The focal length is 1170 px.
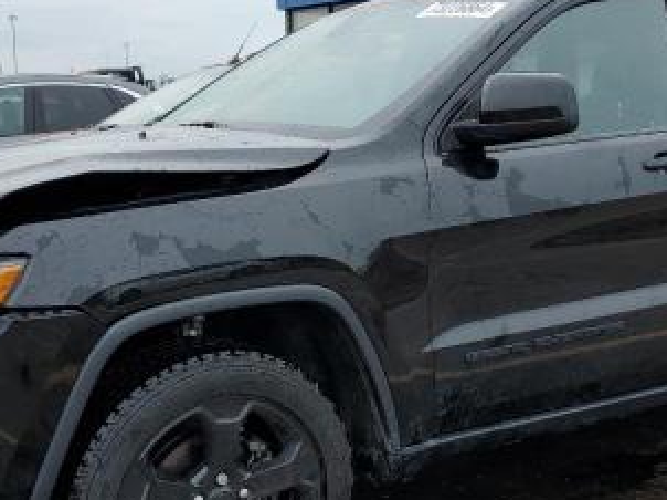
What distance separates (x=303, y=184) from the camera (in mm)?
3049

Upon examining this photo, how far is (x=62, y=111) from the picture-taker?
33.5 feet

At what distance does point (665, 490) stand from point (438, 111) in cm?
185

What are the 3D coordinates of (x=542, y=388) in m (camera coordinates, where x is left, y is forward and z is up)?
(-0.62, 3.47, -0.41)

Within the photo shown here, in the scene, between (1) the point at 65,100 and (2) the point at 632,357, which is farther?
(1) the point at 65,100

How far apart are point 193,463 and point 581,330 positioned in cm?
129

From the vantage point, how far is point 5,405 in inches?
102

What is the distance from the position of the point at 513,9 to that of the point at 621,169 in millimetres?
591

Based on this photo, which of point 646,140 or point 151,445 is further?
point 646,140

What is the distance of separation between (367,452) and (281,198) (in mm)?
776

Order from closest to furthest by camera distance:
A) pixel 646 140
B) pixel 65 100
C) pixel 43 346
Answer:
pixel 43 346, pixel 646 140, pixel 65 100

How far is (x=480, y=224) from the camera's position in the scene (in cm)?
329

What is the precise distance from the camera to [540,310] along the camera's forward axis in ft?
11.3

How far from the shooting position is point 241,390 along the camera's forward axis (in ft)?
9.50

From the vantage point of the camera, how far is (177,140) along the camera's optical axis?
131 inches

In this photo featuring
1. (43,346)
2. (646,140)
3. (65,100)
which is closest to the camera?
(43,346)

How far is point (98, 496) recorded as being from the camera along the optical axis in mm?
2714

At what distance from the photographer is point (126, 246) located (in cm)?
275

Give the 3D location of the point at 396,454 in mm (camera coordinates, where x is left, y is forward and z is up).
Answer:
(-174, 3208, -565)

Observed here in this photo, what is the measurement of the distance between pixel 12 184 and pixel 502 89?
1305 mm

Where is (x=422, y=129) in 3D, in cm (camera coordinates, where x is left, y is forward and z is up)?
(-25, 328, 33)

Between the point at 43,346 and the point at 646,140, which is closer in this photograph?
the point at 43,346

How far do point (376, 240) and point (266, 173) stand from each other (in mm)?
345
